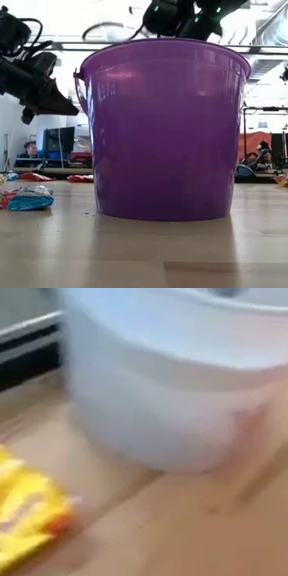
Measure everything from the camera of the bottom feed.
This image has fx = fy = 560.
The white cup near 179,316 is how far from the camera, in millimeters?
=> I'd say 230 mm.
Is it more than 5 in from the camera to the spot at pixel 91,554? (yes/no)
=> yes
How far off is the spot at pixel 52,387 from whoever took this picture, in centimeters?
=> 34.8 cm, roughly.
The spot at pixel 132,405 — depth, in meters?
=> Close to 0.281 m.
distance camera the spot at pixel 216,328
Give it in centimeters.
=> I'd say 23.1 cm.
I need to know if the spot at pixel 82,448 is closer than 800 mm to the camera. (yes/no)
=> yes
